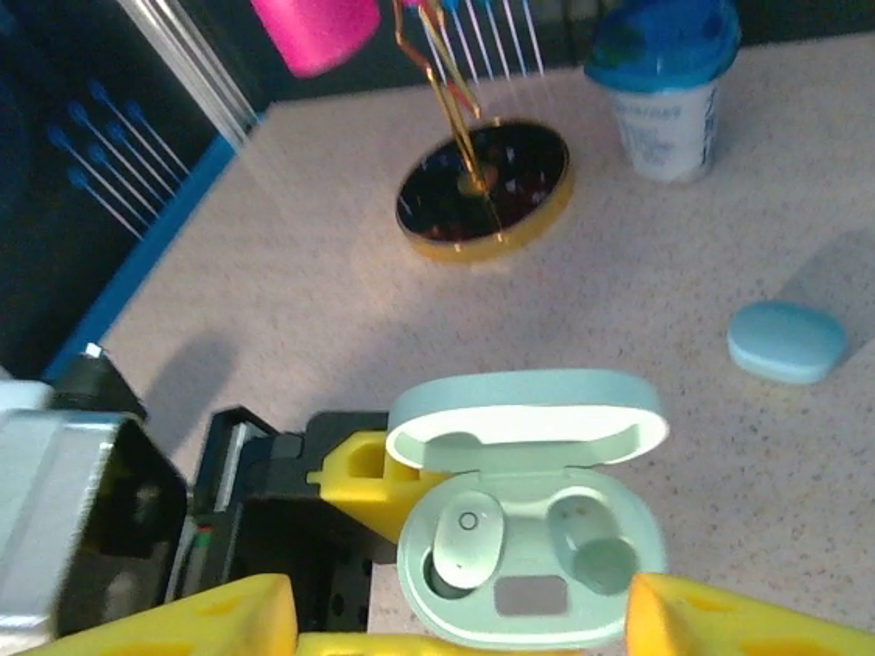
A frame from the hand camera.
(1) Going sideways from the right border of the picture to the closed blue oval pebble, would the path cross the wireless bluetooth earbuds at [467, 543]'s horizontal position?
Solution: no
(2) Imagine wiping the image blank with a sideways stroke beginning at the right border. Does the closed blue oval pebble vanish ahead of the centre point?
Solution: yes
(3) Is it false that the wireless bluetooth earbuds at [467, 543] is closer to the camera than the closed blue oval pebble?
Solution: no
(4) Which of the closed blue oval pebble or the wireless bluetooth earbuds at [467, 543] could the wrist camera touch with a shorter straight move?
Solution: the wireless bluetooth earbuds
